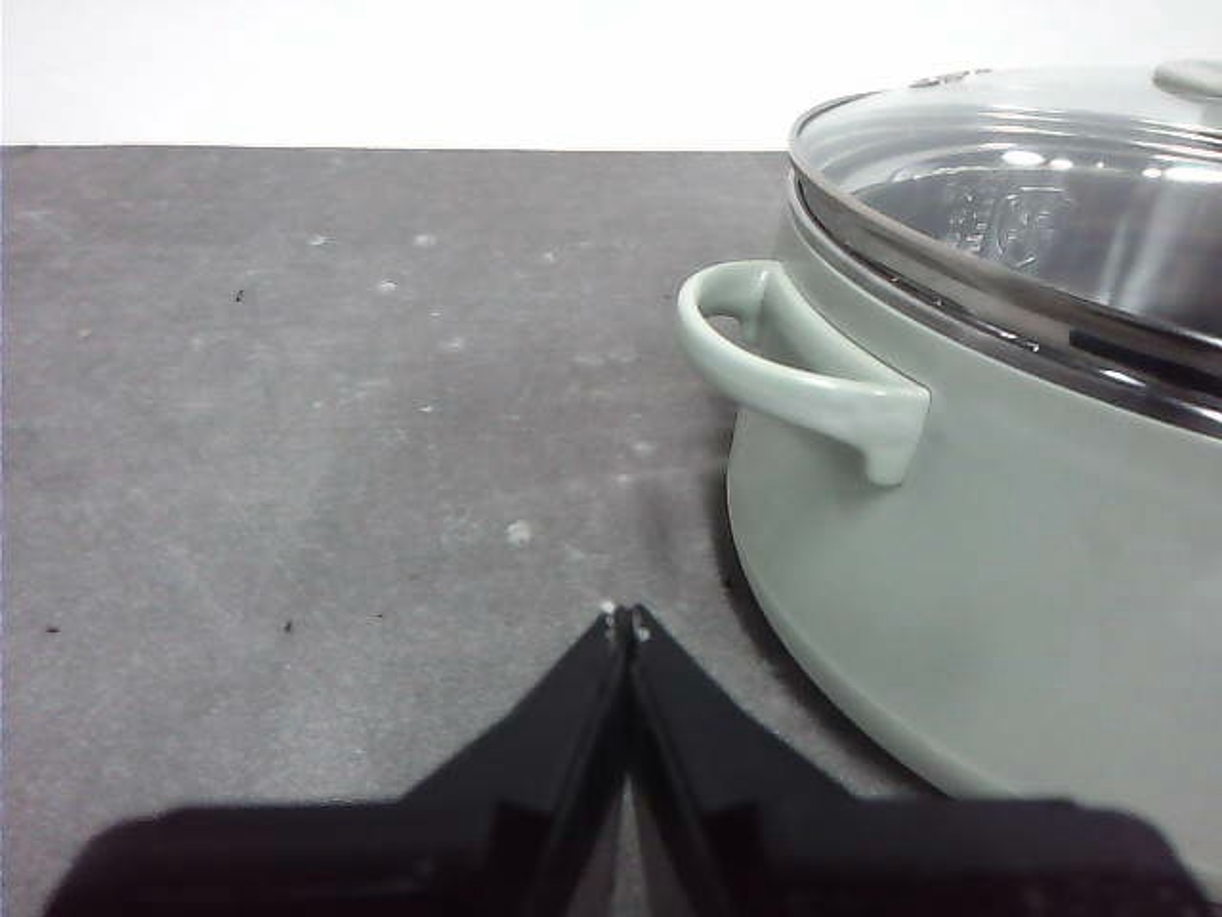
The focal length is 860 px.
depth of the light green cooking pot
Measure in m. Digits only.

0.172

